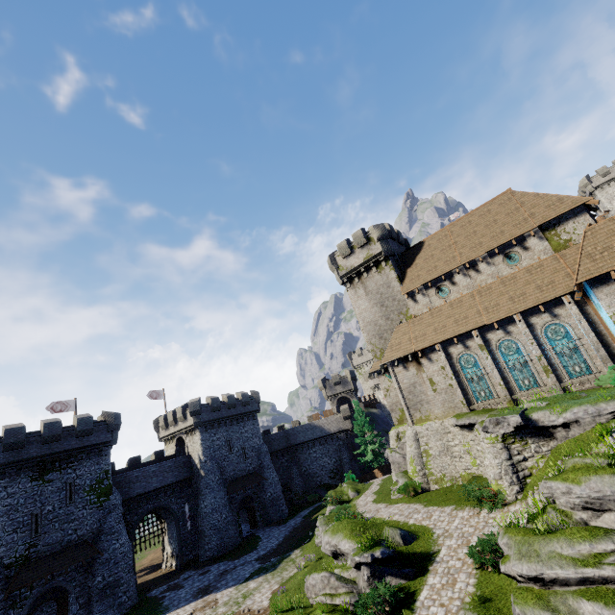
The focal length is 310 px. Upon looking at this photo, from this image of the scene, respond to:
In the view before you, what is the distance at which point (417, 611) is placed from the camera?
38.1 feet

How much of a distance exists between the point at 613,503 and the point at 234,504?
39.3 m

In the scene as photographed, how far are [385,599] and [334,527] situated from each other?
6833 mm

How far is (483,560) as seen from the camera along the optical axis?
12266 millimetres

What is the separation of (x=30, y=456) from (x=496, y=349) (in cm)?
3977

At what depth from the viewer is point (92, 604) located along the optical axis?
2584 centimetres

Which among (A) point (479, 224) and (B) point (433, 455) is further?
(A) point (479, 224)

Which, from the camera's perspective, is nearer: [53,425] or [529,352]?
[529,352]

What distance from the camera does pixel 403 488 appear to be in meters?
22.9

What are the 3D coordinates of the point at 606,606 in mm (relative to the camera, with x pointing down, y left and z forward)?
(7556, -7556, 7762)

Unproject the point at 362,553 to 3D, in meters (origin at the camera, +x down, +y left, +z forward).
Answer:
(10.98, -2.46, 13.70)

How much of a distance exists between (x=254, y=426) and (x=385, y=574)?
34.4 meters

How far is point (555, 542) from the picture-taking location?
9.19 meters

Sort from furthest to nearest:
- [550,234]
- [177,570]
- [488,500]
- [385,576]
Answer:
[177,570], [550,234], [488,500], [385,576]

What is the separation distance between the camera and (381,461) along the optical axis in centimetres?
4078

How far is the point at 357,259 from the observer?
3444 cm

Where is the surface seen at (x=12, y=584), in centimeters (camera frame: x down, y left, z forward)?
(2072, 2209, 2298)

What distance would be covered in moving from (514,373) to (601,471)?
547 inches

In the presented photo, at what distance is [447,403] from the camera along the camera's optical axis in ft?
81.8

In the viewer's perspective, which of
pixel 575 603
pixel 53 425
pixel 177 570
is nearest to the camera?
pixel 575 603

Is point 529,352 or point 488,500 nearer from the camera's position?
point 488,500

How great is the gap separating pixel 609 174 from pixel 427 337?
61974mm

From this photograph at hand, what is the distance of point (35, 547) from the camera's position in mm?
25156
